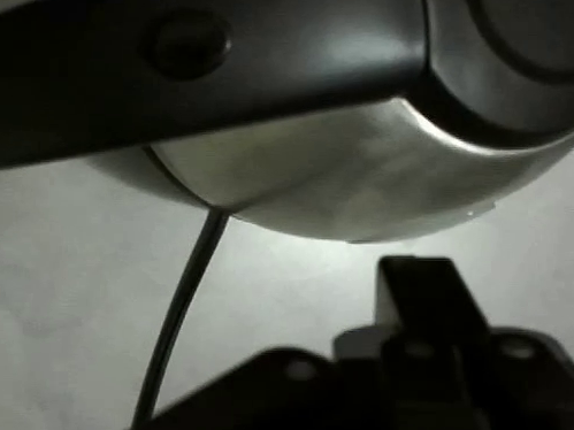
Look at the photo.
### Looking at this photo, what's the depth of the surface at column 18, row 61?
18.1 centimetres

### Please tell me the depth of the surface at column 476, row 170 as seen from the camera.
21.7 centimetres

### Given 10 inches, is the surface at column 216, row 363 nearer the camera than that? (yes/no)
No

